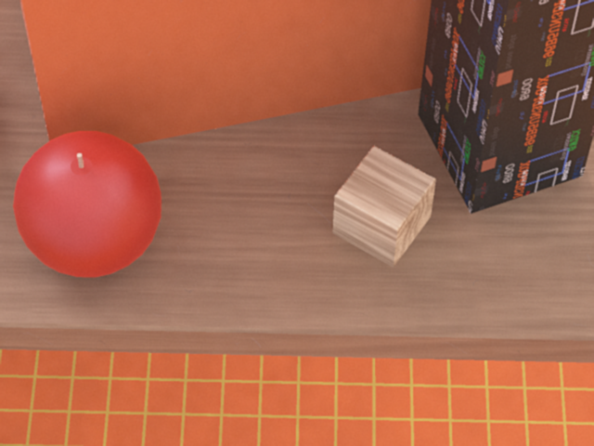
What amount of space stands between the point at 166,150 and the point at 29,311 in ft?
0.423

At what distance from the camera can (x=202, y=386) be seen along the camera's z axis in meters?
1.792

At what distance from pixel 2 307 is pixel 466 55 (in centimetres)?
28.8

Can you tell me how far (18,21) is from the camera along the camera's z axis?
1048mm

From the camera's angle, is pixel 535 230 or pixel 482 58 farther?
pixel 535 230

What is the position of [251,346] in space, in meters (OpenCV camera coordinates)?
(-0.025, 0.068, 0.950)

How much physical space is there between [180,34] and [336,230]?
0.141m

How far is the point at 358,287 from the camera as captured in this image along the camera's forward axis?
95.0 cm

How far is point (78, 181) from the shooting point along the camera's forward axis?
0.898 m

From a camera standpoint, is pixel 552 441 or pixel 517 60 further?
pixel 552 441

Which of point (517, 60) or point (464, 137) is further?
point (464, 137)

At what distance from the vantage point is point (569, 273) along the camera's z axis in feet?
3.138

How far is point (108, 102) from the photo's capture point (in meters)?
0.961

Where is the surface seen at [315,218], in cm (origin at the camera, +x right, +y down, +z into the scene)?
(1.0, -0.2, 97.4)

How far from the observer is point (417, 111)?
1015 mm

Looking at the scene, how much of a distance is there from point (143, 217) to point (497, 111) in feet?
0.641

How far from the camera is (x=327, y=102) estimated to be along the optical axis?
101.3 cm

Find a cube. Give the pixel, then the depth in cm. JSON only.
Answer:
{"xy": [383, 205], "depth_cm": 93.1}
